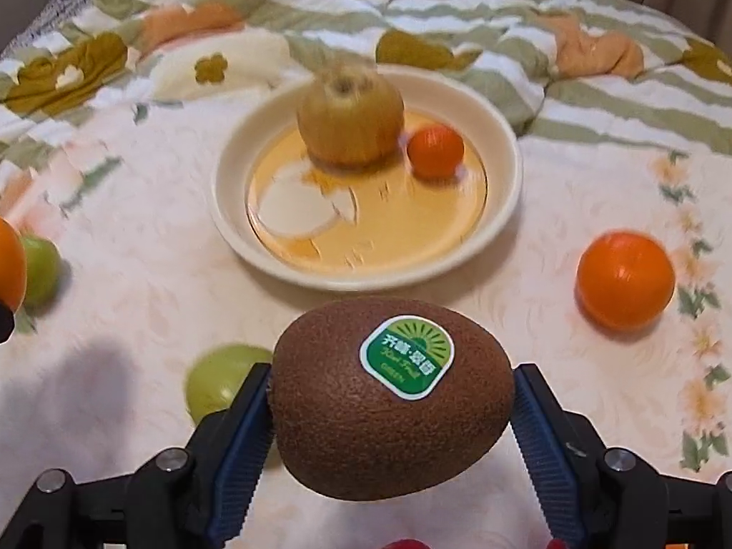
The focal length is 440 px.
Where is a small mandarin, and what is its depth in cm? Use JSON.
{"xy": [437, 151], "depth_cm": 27.3}
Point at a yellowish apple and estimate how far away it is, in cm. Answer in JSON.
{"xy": [351, 121], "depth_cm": 26.2}
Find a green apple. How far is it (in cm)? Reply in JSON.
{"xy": [221, 382], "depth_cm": 17.4}
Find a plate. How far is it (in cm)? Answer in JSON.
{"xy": [500, 196], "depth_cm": 26.1}
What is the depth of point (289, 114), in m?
0.320
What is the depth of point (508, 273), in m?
0.257
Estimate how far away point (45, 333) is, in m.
0.237
